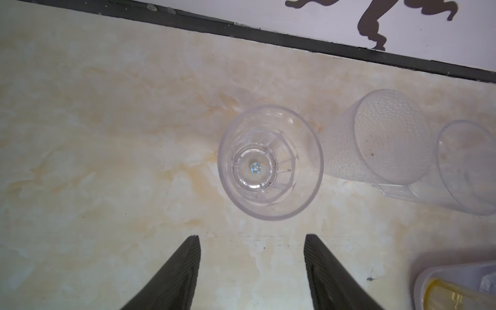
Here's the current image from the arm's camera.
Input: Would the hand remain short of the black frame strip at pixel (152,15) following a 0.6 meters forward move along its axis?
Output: no
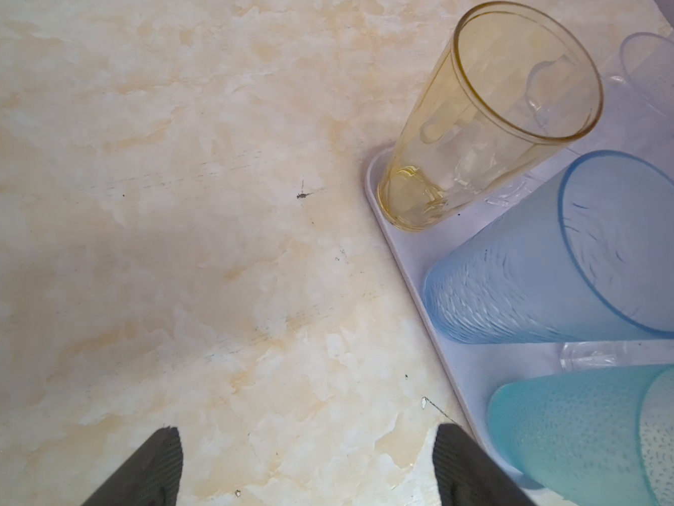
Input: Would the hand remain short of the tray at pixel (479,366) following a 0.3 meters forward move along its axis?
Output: no
